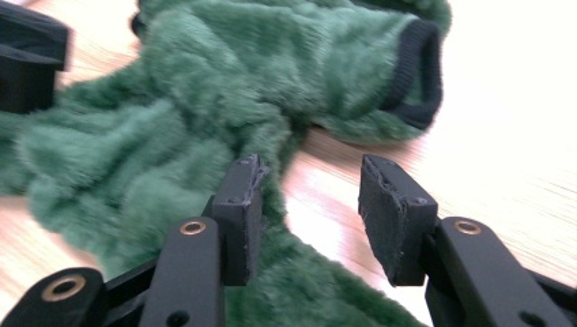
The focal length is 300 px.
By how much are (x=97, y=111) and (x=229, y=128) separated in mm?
69

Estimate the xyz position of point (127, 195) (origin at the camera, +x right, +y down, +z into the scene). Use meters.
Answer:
(-0.056, 0.011, 0.103)

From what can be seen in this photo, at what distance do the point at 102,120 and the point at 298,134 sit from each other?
8.5 centimetres

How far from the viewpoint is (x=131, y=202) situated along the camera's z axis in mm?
94

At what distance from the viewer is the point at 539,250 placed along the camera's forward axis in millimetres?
109

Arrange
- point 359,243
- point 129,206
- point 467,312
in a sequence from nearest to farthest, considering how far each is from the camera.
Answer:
point 467,312 → point 129,206 → point 359,243

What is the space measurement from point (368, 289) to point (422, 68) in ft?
0.301

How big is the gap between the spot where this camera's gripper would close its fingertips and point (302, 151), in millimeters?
29

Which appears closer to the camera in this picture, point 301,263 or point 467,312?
point 467,312

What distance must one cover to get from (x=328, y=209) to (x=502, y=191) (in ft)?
0.238

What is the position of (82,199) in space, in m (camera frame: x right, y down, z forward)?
(-0.069, 0.012, 0.099)

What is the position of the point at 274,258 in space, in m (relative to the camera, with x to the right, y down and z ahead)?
(-0.004, 0.029, 0.090)

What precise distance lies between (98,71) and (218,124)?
127mm

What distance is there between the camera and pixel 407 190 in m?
0.074

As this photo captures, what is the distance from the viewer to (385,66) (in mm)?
114

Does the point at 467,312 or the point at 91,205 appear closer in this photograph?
the point at 467,312

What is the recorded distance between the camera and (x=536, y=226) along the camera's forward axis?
11.3 cm

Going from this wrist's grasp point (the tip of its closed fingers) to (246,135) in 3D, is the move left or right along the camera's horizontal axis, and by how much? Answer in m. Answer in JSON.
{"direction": "left", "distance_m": 0.023}

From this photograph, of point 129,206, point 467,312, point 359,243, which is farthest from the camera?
point 359,243

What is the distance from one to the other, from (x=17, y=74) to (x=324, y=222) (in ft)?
0.415

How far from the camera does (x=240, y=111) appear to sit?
111 mm

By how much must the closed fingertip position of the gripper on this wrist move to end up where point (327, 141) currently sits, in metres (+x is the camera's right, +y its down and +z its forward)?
(0.010, -0.017, 0.029)

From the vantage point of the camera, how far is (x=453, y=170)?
128 mm

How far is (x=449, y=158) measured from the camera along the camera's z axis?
0.132 meters

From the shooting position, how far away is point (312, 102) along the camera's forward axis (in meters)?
0.123

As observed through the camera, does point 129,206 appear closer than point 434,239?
No

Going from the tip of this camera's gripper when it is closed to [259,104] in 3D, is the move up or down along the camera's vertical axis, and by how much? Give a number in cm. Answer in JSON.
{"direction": "up", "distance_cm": 3.0}
